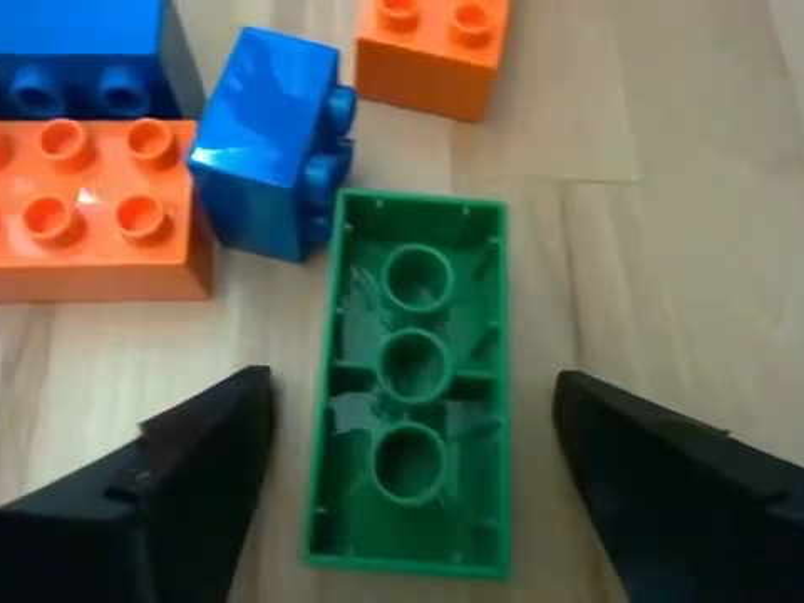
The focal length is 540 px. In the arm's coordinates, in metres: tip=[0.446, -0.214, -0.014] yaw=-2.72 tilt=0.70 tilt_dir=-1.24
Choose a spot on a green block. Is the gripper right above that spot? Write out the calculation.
Green block: pixel (411, 377)
Where the gripper would land: (418, 401)
Gap right in the picture ≈ -0.005 m
Gap up in the picture ≈ 0.000 m
Picture right, in the arm's axes = (cos(yaw), sin(yaw)) = (cos(-2.72), sin(-2.72)) = (-0.912, -0.409)
Picture up, in the arm's axes = (-sin(yaw), cos(yaw)) = (0.409, -0.912)
Move = gap right × picture right + gap up × picture up = -0.005 × (-0.912, -0.409) + 0.000 × (0.409, -0.912) = (0.005, 0.002) m
Goal = tip + move = (0.446, -0.214) + (0.005, 0.002) = (0.451, -0.212) m
Distance to move = √(0.005² + 0.002²) = 0.005 m
Lined up (within 0.02 m)? 0.005 < 0.02, so yes
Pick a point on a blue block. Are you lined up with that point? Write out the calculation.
Blue block: pixel (267, 143)
Where the gripper would land: (418, 401)
Gap right in the picture ≈ -0.030 m
Gap up in the picture ≈ 0.036 m
Picture right, in the arm's axes = (cos(yaw), sin(yaw)) = (cos(-2.72), sin(-2.72)) = (-0.912, -0.409)
Picture up, in the arm's axes = (-sin(yaw), cos(yaw)) = (0.409, -0.912)
Move = gap right × picture right + gap up × picture up = -0.030 × (-0.912, -0.409) + 0.036 × (0.409, -0.912) = (0.042, -0.021) m
Goal = tip + move = (0.446, -0.214) + (0.042, -0.021) = (0.488, -0.235) m
Distance to move = √(0.042² + (-0.021)²) = 0.047 m
Lined up (within 0.02 m)? 0.047 ≥ 0.02, so no
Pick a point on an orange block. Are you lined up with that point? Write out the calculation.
Orange block: pixel (12, 211)
Where the gripper would land: (418, 401)
Gap right in the picture ≈ -0.074 m
Gap up in the picture ≈ 0.028 m
Picture right, in the arm's axes = (cos(yaw), sin(yaw)) = (cos(-2.72), sin(-2.72)) = (-0.912, -0.409)
Picture up, in the arm's axes = (-sin(yaw), cos(yaw)) = (0.409, -0.912)
Move = gap right × picture right + gap up × picture up = -0.074 × (-0.912, -0.409) + 0.028 × (0.409, -0.912) = (0.079, 0.005) m
Goal = tip + move = (0.446, -0.214) + (0.079, 0.005) = (0.525, -0.209) m
Distance to move = √(0.079² + 0.005²) = 0.079 m
Lined up (within 0.02 m)? 0.079 ≥ 0.02, so no
